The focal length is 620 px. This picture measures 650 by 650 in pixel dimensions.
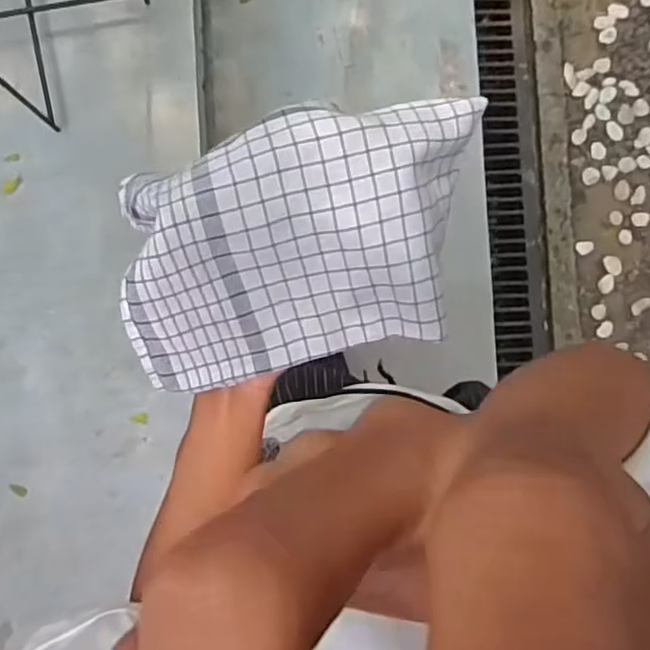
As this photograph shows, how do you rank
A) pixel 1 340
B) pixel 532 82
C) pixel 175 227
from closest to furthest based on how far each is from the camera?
pixel 175 227, pixel 1 340, pixel 532 82

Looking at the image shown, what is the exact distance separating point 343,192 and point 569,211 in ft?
5.361

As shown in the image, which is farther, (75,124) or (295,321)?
(75,124)

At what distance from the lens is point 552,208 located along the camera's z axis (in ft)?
5.982

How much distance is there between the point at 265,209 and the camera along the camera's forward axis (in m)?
0.367

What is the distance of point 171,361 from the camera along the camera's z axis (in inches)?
16.05

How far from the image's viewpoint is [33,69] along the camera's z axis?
1199mm

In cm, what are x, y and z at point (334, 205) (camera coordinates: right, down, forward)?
(0.5, -7.1, 37.2)

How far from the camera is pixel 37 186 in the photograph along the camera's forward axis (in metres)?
1.202

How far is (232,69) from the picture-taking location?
4.992 ft

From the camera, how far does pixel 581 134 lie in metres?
1.831

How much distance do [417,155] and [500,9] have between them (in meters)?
1.825

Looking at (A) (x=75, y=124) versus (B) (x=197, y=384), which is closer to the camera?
(B) (x=197, y=384)

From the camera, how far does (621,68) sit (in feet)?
6.082

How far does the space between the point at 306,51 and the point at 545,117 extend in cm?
75.6

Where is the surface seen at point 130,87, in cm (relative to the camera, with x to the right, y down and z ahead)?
(-38.2, -46.6, 122.3)

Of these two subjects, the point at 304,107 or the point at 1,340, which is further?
the point at 1,340

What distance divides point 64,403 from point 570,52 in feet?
5.547

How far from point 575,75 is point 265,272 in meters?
1.800

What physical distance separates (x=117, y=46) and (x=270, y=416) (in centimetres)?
94.7

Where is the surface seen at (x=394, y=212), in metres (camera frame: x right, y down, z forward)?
(0.041, -0.067, 0.373)

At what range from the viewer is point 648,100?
1832 mm

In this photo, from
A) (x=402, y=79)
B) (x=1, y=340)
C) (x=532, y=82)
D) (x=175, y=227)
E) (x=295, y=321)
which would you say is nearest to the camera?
(x=175, y=227)
